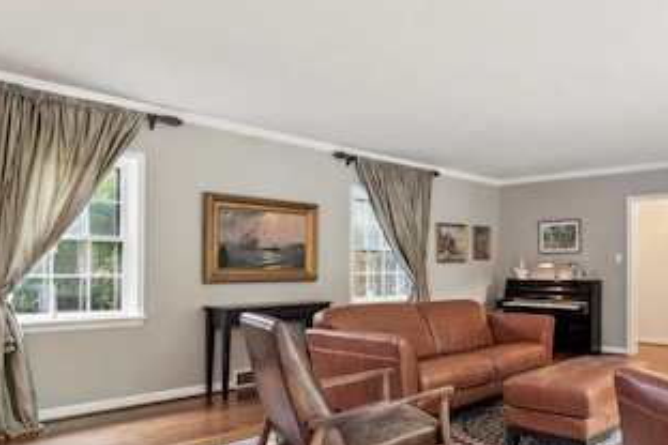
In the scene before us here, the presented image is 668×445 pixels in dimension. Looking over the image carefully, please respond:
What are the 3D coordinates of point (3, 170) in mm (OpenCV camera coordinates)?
(-2128, -325, 4555)

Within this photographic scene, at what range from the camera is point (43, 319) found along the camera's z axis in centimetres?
479

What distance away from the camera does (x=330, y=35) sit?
135 inches

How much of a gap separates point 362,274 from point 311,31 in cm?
373

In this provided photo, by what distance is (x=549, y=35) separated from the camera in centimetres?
314

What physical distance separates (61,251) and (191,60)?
1.93 m

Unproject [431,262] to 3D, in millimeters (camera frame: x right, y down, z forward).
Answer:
(1287, 517, 7291)

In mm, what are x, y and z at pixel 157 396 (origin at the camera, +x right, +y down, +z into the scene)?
(-1380, 1461, 5141)

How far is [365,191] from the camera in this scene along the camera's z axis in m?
6.66

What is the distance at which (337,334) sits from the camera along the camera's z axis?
419cm

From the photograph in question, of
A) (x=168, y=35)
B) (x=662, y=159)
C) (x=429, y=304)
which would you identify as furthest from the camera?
(x=662, y=159)

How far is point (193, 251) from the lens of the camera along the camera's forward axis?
543cm

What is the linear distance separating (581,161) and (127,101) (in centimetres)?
481

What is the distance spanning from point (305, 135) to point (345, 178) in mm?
724

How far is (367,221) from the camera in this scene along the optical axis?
268 inches

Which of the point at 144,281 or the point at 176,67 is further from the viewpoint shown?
the point at 144,281

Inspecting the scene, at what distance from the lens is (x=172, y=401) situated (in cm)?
515

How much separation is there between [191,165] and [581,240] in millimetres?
4804

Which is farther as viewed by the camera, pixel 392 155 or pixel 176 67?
pixel 392 155

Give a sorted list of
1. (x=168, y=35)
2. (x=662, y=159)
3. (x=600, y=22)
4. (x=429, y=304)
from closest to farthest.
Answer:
(x=600, y=22) → (x=168, y=35) → (x=429, y=304) → (x=662, y=159)

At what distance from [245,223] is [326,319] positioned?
1622 mm

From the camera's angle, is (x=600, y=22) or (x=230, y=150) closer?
(x=600, y=22)

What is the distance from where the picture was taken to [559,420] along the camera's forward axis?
116 inches
